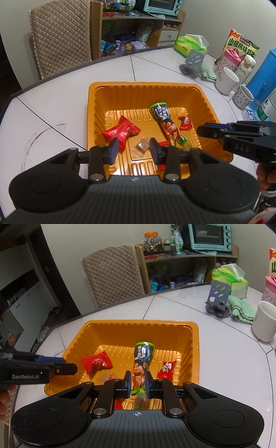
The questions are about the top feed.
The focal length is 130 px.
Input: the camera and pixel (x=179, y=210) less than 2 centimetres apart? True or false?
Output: false
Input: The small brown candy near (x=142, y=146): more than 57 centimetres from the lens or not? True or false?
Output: false
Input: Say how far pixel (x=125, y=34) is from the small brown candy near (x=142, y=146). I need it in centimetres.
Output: About 118.0 centimetres.
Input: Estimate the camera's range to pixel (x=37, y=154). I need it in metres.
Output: Roughly 0.202 metres from the viewpoint.
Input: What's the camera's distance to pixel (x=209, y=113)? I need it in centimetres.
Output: Depth: 26.7 centimetres.
